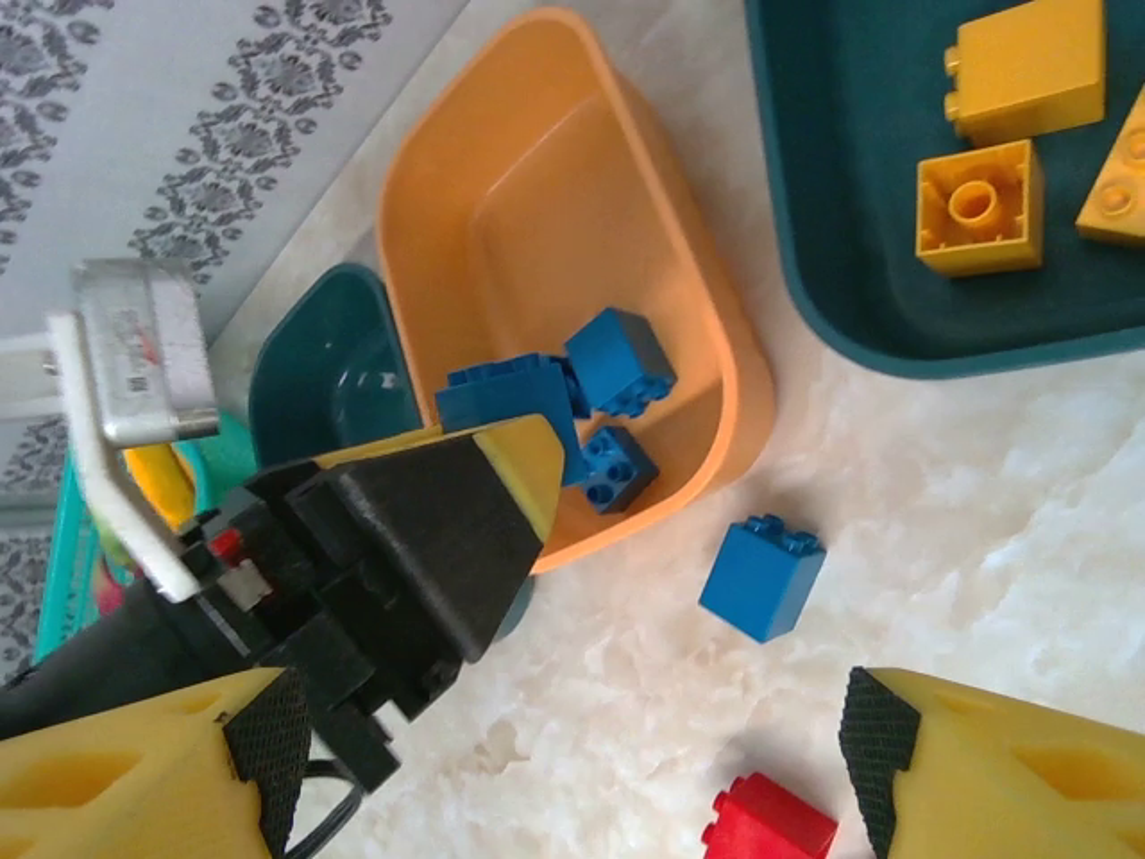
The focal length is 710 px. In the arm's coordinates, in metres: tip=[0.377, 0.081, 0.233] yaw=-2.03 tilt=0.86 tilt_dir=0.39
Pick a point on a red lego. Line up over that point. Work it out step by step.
Red lego: pixel (764, 822)
Spot straight below the gripper: (960, 563)
Offset right in the image ≈ -0.066 m
Offset up in the image ≈ -0.103 m
Image right, in the arm's axes = (cos(yaw), sin(yaw)) = (cos(-2.03), sin(-2.03)) = (-0.443, -0.896)
Image up, in the arm's axes = (-sin(yaw), cos(yaw)) = (0.896, -0.443)
Move = offset right × image right + offset up × image up = -0.066 × (-0.443, -0.896) + (-0.103) × (0.896, -0.443) = (-0.063, 0.105) m
Target = tip + move = (0.377, 0.081) + (-0.063, 0.105) = (0.314, 0.186) m
Distance to move = √((-0.063)² + 0.105²) = 0.122 m
Lined up before the move (within 0.02 m)? 0.122 ≥ 0.02, so no
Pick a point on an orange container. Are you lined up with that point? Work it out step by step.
Orange container: pixel (539, 206)
Spot straight below the gripper: (960, 563)
Offset right in the image ≈ -0.203 m
Offset up in the image ≈ 0.186 m
Image right, in the arm's axes = (cos(yaw), sin(yaw)) = (cos(-2.03), sin(-2.03)) = (-0.443, -0.896)
Image up, in the arm's axes = (-sin(yaw), cos(yaw)) = (0.896, -0.443)
Move = offset right × image right + offset up × image up = -0.203 × (-0.443, -0.896) + 0.186 × (0.896, -0.443) = (0.257, 0.099) m
Target = tip + move = (0.377, 0.081) + (0.257, 0.099) = (0.634, 0.180) m
Distance to move = √(0.257² + 0.099²) = 0.275 m
Lined up (within 0.02 m)? 0.275 ≥ 0.02, so no
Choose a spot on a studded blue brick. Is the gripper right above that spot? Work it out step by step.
Studded blue brick: pixel (764, 568)
Spot straight below the gripper: (960, 563)
Offset right in the image ≈ -0.063 m
Offset up in the image ≈ -0.003 m
Image right, in the arm's axes = (cos(yaw), sin(yaw)) = (cos(-2.03), sin(-2.03)) = (-0.443, -0.896)
Image up, in the arm's axes = (-sin(yaw), cos(yaw)) = (0.896, -0.443)
Move = offset right × image right + offset up × image up = -0.063 × (-0.443, -0.896) + (-0.003) × (0.896, -0.443) = (0.025, 0.058) m
Target = tip + move = (0.377, 0.081) + (0.025, 0.058) = (0.402, 0.139) m
Distance to move = √(0.025² + 0.058²) = 0.063 m
Lined up (within 0.02 m)? 0.063 ≥ 0.02, so no
